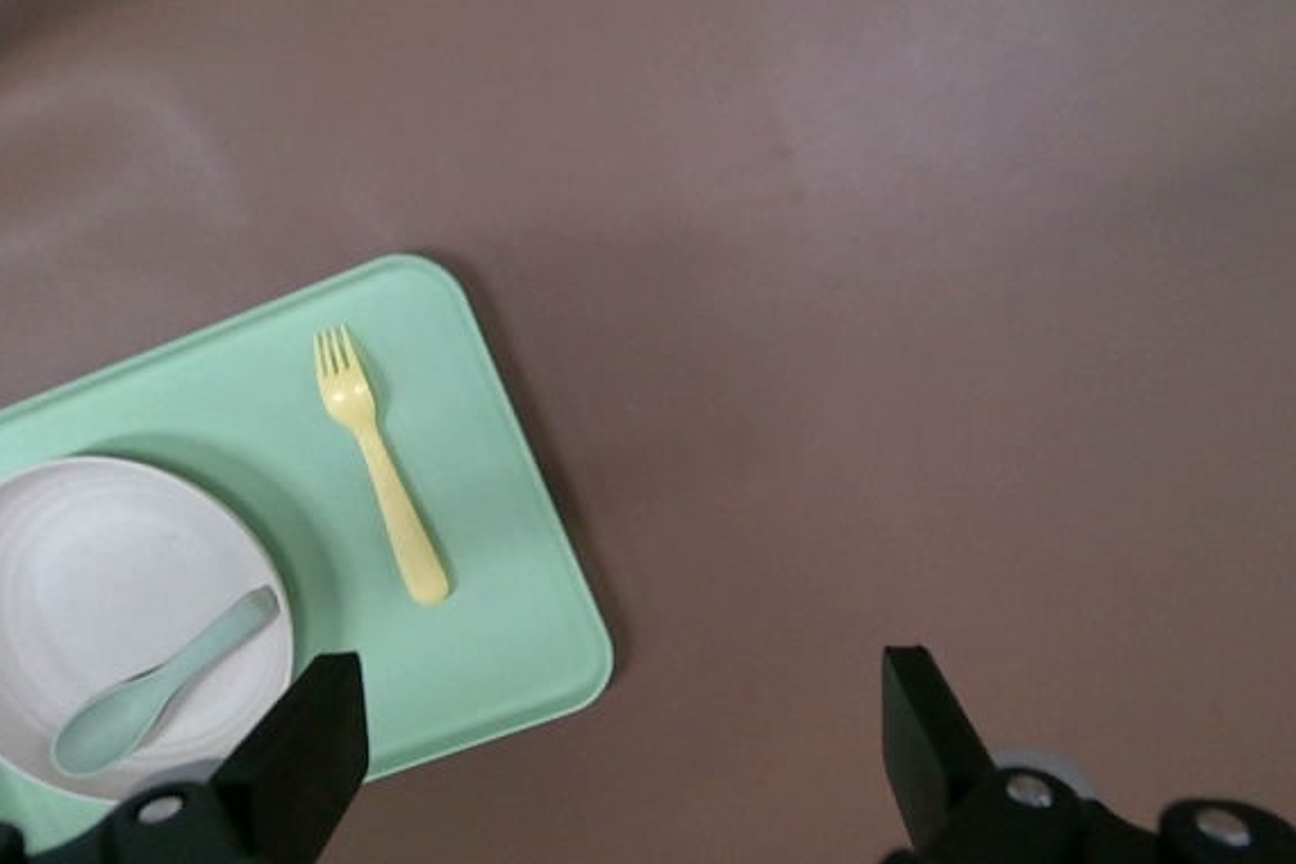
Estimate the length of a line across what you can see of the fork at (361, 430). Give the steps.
Actual span ~ 15.6 cm
Edges: (322, 333), (431, 601)
Span in the image = sqrt((431 - 322)**2 + (601 - 333)**2) = 289 px
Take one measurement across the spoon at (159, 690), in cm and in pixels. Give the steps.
Actual span ~ 15.3 cm
Edges: (55, 765), (279, 605)
Span in the image = sqrt((279 - 55)**2 + (765 - 605)**2) = 275 px
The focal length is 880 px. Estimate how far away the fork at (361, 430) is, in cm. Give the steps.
Depth = focal length * actual span / span in the image = 880 * 15.6 / 289 = 47.5 cm
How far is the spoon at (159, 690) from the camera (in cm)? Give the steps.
Depth = focal length * actual span / span in the image = 880 * 15.3 / 275 = 49.0 cm
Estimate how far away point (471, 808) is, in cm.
50.5
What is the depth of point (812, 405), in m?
0.461
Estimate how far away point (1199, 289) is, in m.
0.446
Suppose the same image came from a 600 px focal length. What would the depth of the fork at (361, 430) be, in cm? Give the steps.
Depth = focal length * actual span / span in the image = 600 * 15.6 / 289 = 32.4 cm
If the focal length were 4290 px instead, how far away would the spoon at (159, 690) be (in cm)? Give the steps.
Depth = focal length * actual span / span in the image = 4290 * 15.3 / 275 = 238.7 cm
